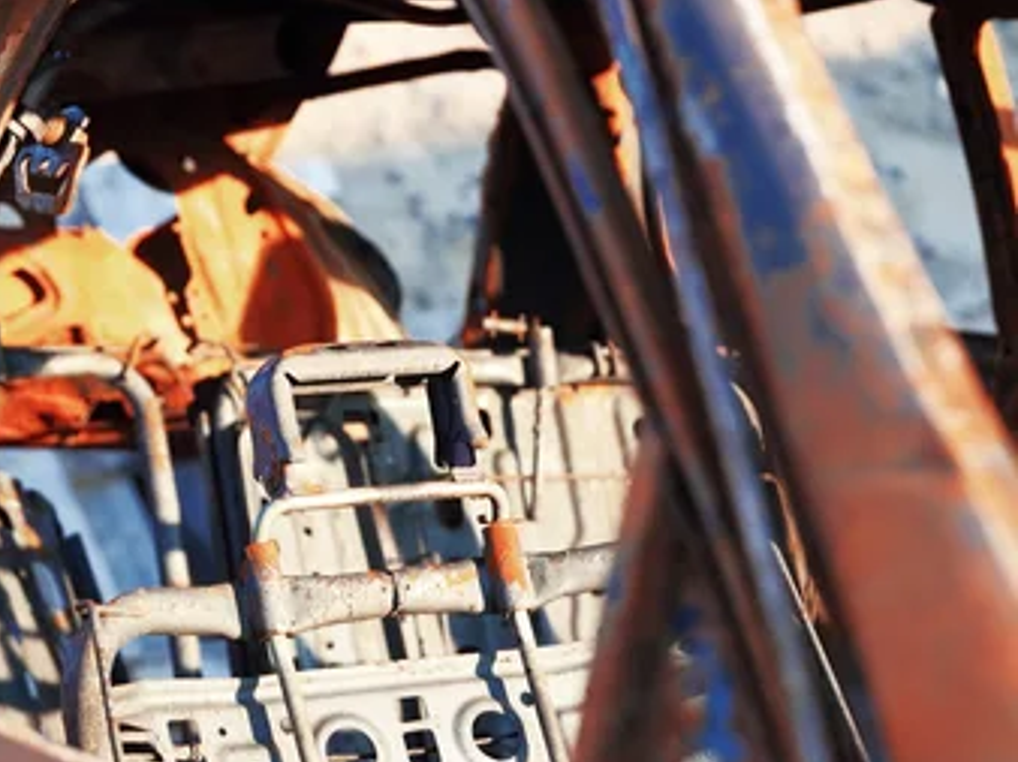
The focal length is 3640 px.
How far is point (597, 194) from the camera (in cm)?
252.4
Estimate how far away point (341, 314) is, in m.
4.693
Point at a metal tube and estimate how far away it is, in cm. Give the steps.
Location: (146, 450)
Opposite edges: (79, 347), (200, 676)
Apparent size = √((200 − 79)² + (676 − 347)²) = 351 px
True size ≈ 40.0 cm
Distance = focal length × true size / apparent size = 3640 × 40.0 / 351 = 414.8 cm
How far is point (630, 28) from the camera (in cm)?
250.8
